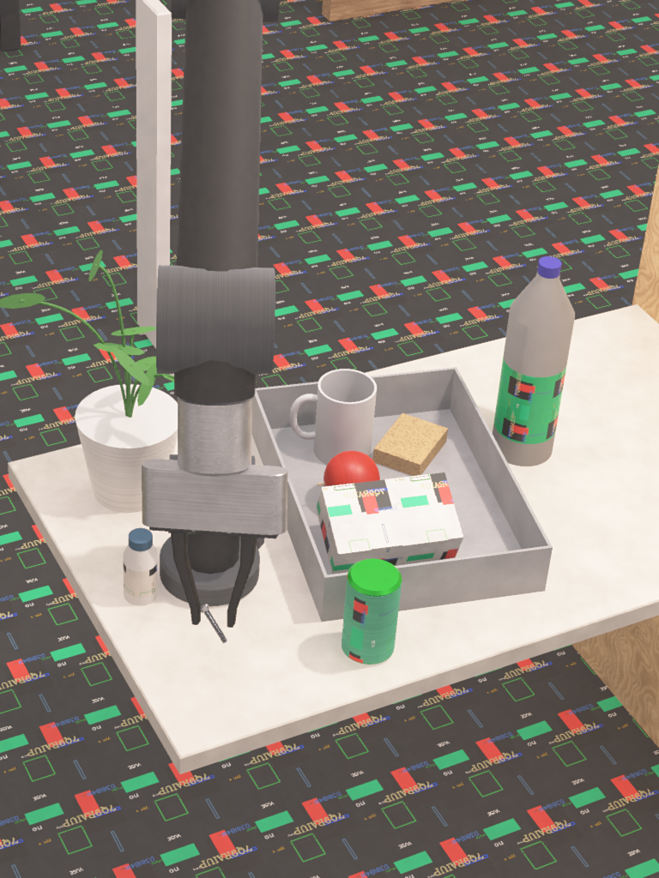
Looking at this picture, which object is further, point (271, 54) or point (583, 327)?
point (271, 54)

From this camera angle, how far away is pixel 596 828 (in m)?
3.085

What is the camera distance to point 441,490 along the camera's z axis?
2442 mm

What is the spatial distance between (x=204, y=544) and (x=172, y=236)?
224.2cm

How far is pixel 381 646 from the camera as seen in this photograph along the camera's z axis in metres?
2.272

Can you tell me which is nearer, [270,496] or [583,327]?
[270,496]

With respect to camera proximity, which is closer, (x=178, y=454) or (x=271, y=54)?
(x=178, y=454)

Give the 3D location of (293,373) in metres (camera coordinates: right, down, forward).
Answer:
(-0.077, -0.143, 4.053)

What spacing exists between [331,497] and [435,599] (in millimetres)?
188

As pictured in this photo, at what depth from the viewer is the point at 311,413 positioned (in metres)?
2.652

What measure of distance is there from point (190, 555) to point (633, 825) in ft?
3.696

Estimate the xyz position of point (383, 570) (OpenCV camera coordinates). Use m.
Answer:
(0.066, 0.159, 2.247)

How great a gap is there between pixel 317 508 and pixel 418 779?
33.96 inches

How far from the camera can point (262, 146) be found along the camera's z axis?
15.889 ft

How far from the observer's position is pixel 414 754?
319.3 cm

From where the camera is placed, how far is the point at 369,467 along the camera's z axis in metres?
2.478

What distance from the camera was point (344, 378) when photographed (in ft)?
8.500
